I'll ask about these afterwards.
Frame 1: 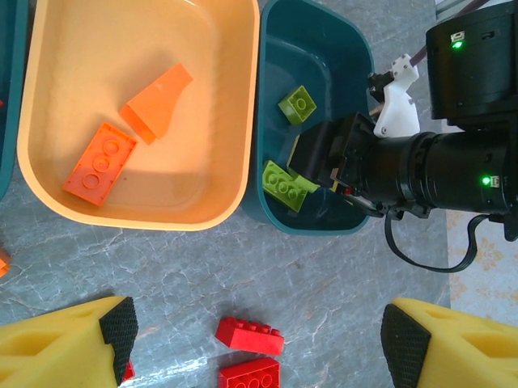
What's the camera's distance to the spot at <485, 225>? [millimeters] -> 583
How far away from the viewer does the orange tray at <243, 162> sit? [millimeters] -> 276
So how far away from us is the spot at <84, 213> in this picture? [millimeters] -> 211
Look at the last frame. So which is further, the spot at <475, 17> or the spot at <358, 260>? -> spot at <358, 260>
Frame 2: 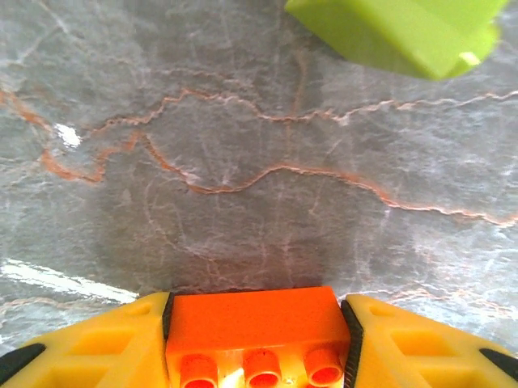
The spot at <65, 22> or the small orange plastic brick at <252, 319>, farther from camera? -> small orange plastic brick at <252, 319>
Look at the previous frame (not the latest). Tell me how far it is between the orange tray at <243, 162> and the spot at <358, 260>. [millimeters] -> 261
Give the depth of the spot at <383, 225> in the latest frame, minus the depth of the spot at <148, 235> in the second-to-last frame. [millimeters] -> -200
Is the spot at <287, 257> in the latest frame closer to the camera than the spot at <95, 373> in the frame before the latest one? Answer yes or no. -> no
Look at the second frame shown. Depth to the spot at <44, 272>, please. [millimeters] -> 86
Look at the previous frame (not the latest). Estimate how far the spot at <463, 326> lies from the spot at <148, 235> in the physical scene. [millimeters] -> 266
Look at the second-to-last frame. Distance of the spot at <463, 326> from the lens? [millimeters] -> 71
